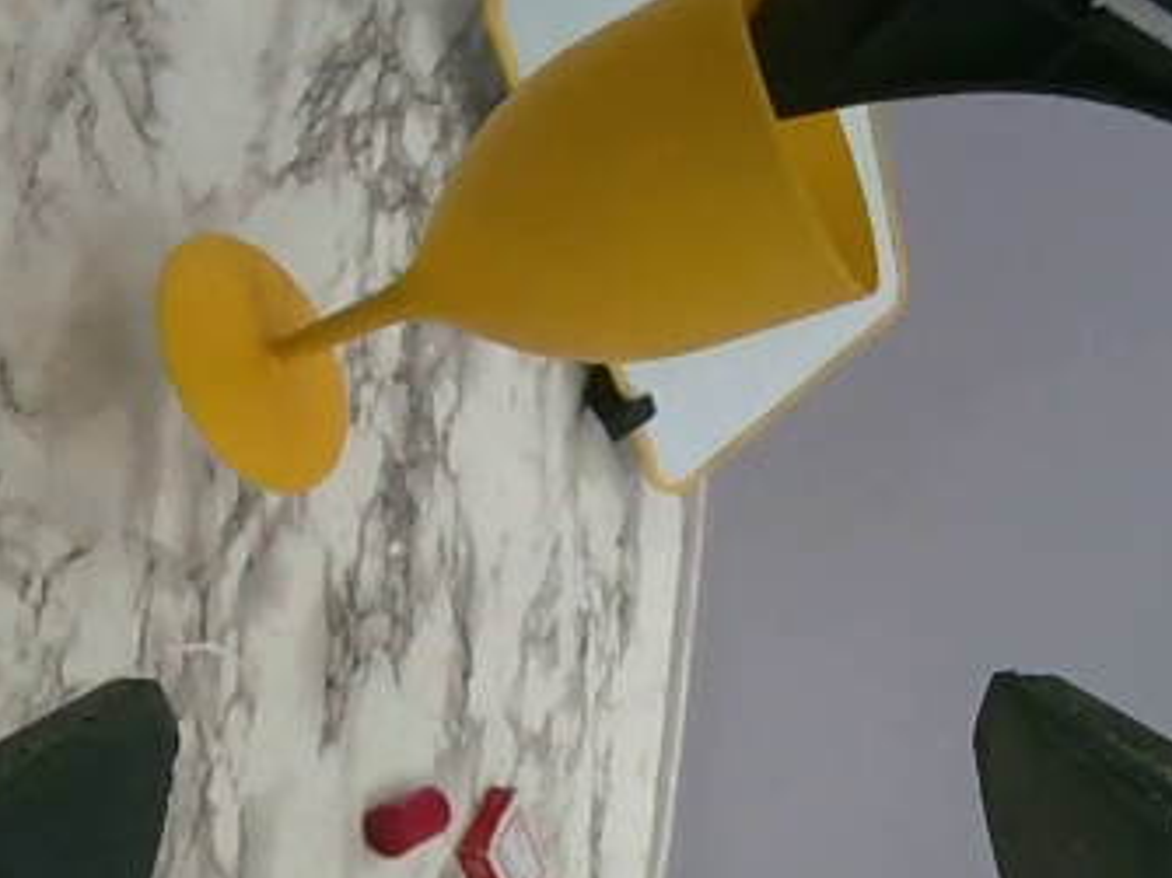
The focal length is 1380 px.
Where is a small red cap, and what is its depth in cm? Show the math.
Pixel: (400, 823)
Edge pixels: (365, 840), (449, 806)
Apparent span = sqrt((449 - 365)^2 + (840 - 806)^2) = 91 px
Physical span: about 3.5 cm
Distance = focal length * physical span / apparent span = 1380 * 3.5 / 91 = 53.1 cm
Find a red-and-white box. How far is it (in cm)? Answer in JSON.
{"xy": [502, 855], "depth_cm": 58.3}
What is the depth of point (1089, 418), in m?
0.825
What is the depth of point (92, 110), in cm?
40.0
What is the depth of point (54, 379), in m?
0.383
